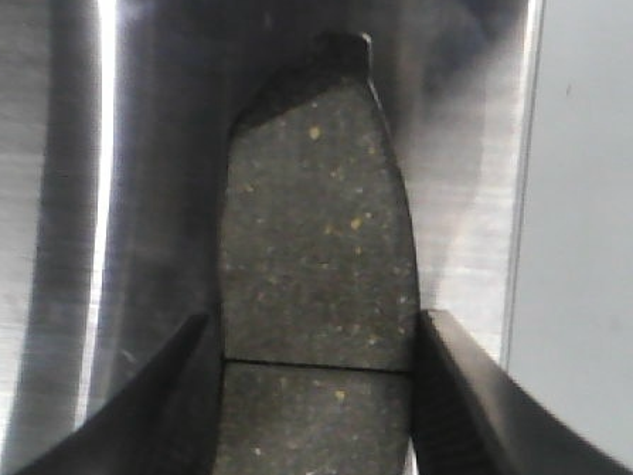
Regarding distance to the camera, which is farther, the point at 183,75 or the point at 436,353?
the point at 183,75

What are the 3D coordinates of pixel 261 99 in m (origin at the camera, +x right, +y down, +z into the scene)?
(-0.009, -0.023, 0.118)

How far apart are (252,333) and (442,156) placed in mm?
51

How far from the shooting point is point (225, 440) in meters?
0.116

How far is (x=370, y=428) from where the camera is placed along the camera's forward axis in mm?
114

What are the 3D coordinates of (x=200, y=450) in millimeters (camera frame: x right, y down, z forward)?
(-16, 30, 102)

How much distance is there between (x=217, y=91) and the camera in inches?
5.13

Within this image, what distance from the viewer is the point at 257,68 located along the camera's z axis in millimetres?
129

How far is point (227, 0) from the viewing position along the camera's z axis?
127 mm

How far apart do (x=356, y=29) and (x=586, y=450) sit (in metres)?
0.082

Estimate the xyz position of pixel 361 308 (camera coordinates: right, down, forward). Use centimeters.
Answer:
(0.7, 1.2, 11.5)

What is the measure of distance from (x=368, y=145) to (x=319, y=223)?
0.015m

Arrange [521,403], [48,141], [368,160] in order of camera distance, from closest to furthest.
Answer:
1. [521,403]
2. [368,160]
3. [48,141]

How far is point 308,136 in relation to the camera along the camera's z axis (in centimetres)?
11.2

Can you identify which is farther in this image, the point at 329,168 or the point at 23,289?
the point at 23,289

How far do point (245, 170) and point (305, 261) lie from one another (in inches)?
0.69

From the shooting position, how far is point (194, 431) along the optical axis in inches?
3.86

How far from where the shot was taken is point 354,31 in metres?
0.127

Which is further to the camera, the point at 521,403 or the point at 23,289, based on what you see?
the point at 23,289

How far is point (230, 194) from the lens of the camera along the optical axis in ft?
0.373

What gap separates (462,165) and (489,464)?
0.072 meters

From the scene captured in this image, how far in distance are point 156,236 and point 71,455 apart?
0.064m

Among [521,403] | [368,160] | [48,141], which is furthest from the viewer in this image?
[48,141]
